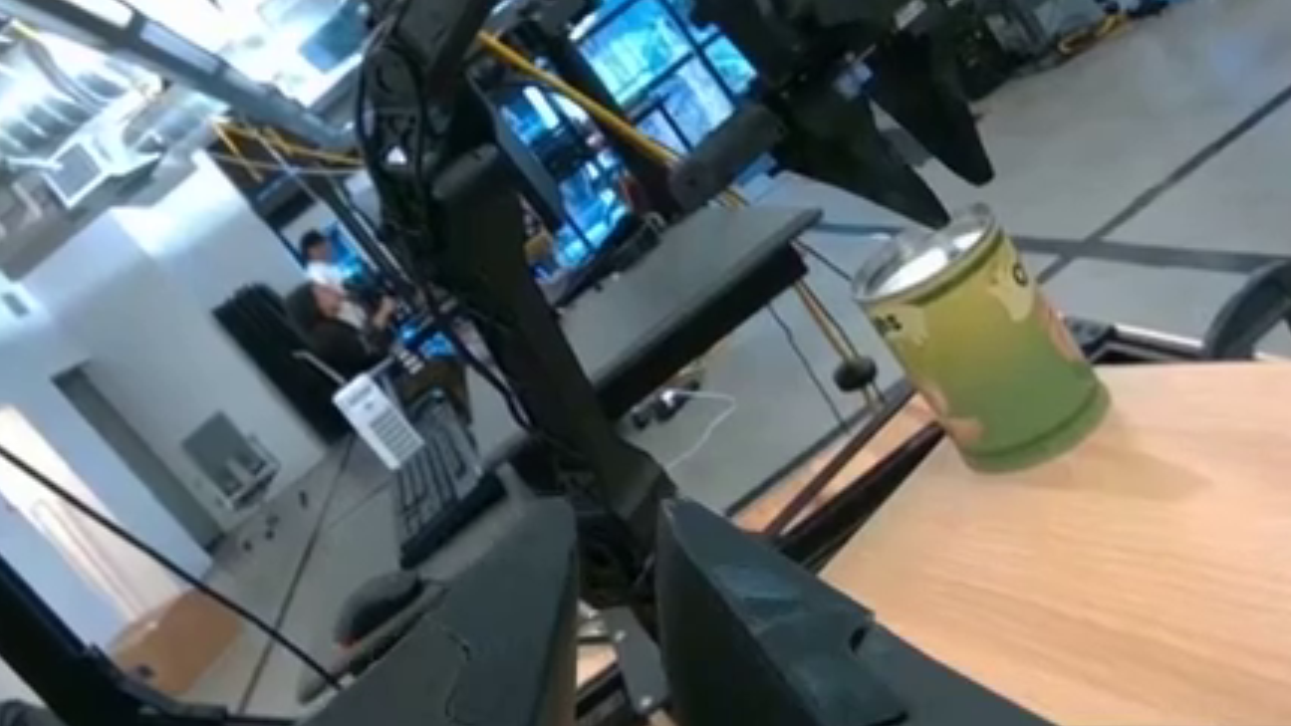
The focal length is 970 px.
From end to end, how long is the teal-sided can at (x=963, y=315) in cm?
about 11.3 centimeters

The teal-sided can at (x=963, y=315) width in cm?
about 6.3 centimeters

Could you estimate how far the teal-sided can at (x=963, y=315) is from the camera in cm?
about 40.5 centimeters

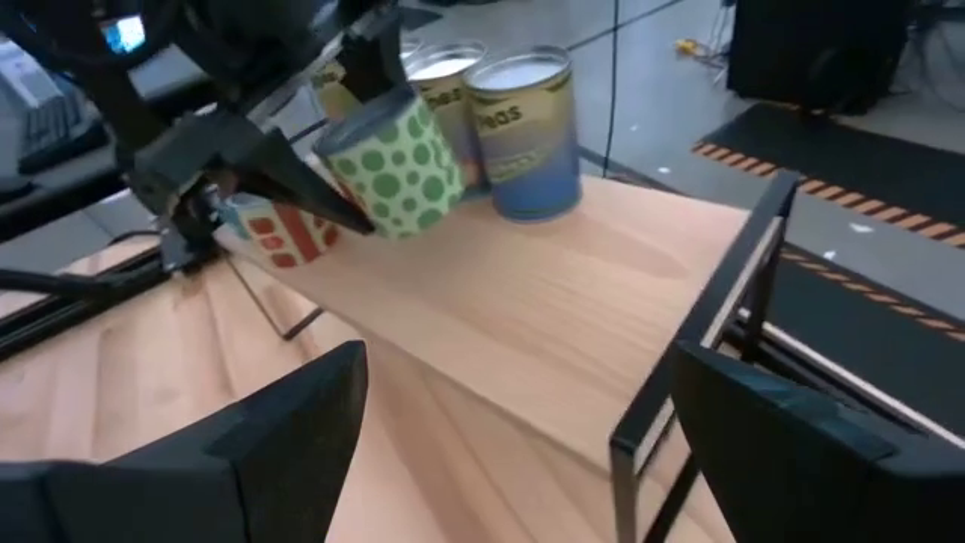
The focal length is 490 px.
From end to end, how long is the can at (x=520, y=82) in cm?
about 11.2 centimeters

The can at (x=520, y=82) width in cm?
about 6.1 centimeters

Could you estimate how far the can at (x=520, y=82) is from the camera in cm?
about 29.1 centimeters

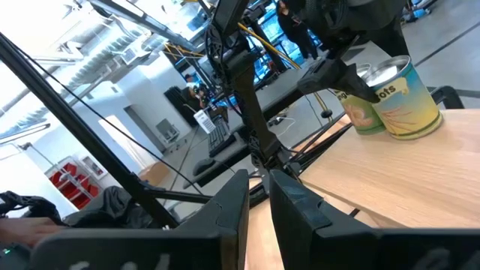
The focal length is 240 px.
Could you estimate how far the can at (x=407, y=111) is from the camera in cm?
about 32.7 centimeters

